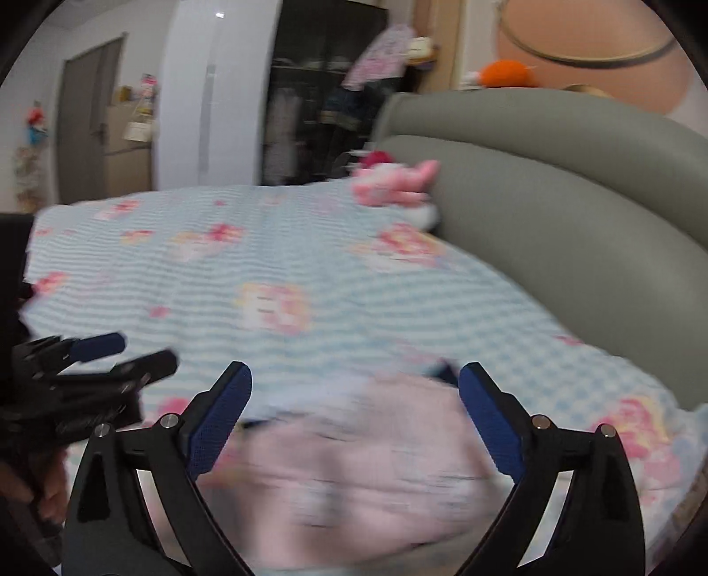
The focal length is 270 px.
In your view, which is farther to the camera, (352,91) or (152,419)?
(352,91)

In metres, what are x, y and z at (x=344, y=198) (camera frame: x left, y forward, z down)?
(0.024, 0.741, -0.255)

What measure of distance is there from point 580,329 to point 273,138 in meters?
1.865

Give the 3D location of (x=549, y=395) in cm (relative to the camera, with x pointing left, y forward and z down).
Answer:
(-22.5, 23.5, 12.1)

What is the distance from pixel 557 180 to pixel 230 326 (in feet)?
2.179

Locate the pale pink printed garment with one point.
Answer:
(355, 469)

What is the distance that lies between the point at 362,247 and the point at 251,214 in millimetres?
435

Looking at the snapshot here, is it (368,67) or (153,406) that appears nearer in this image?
(153,406)

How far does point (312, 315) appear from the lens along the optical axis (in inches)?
16.49

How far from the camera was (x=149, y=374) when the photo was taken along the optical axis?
12.7cm

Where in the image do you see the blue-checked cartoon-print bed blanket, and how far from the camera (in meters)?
(310, 274), 0.495 meters

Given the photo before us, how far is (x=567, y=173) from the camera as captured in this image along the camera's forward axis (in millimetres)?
385

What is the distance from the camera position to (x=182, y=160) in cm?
141.0

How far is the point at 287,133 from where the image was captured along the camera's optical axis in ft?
5.162

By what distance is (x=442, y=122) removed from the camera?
74.9 centimetres

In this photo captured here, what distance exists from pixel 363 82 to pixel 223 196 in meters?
1.197

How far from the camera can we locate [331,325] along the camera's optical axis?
1.316 ft

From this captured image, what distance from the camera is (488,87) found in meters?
0.558

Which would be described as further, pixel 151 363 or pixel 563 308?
pixel 563 308
